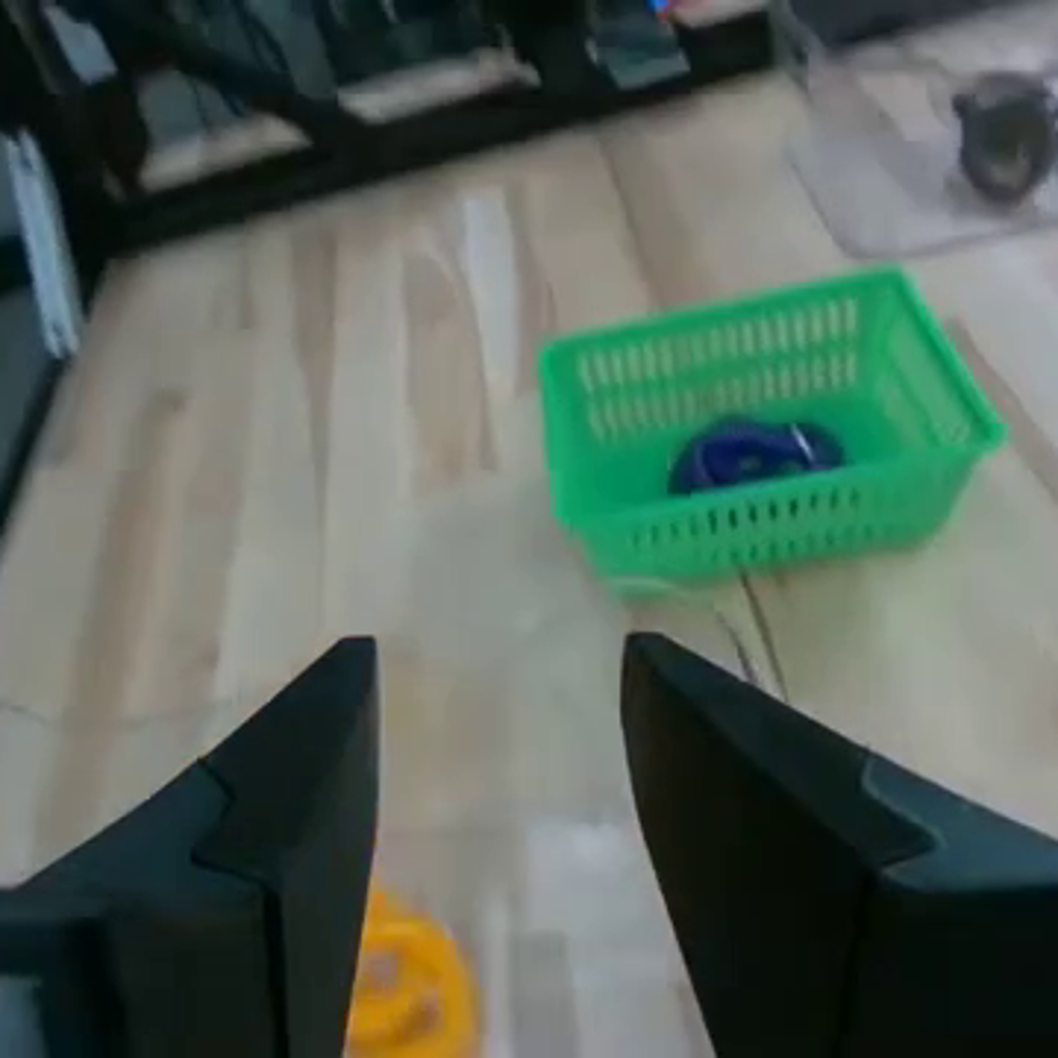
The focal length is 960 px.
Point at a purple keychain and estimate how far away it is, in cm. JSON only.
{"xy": [742, 451], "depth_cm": 38.7}
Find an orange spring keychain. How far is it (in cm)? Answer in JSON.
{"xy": [409, 1003], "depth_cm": 28.5}
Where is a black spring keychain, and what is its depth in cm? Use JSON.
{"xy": [1015, 119], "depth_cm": 46.8}
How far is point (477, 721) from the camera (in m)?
0.359
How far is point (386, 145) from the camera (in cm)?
67.2
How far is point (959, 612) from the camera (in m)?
0.333
